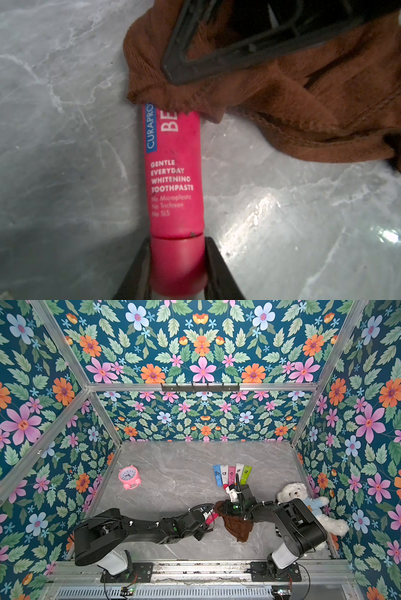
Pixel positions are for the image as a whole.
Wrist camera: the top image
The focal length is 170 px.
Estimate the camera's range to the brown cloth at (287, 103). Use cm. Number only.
9.6
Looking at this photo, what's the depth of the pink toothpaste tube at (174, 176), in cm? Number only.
8.3
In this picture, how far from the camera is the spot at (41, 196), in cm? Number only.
8.7
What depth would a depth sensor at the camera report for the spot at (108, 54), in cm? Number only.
11.1
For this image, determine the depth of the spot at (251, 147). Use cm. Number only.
11.7
